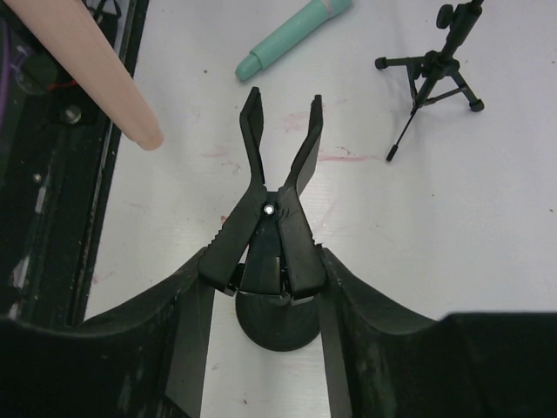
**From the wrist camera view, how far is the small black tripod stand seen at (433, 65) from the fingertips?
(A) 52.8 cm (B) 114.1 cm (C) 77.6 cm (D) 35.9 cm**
D

